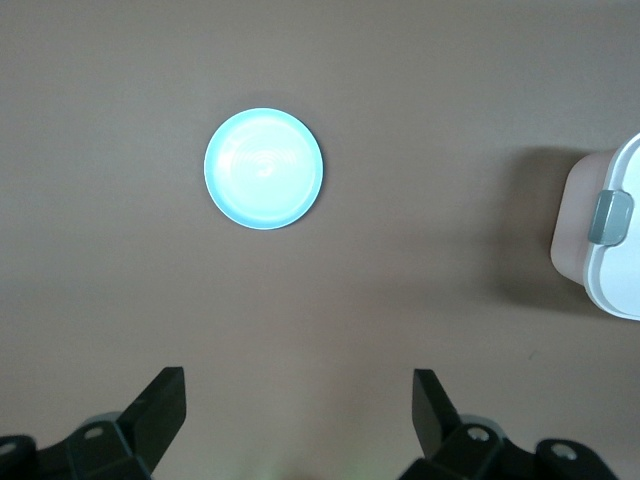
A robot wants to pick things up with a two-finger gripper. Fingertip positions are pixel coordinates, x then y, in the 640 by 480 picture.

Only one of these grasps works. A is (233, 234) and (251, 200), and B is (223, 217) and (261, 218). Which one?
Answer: A

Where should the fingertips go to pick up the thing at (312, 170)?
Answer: [[270, 138], [276, 104]]

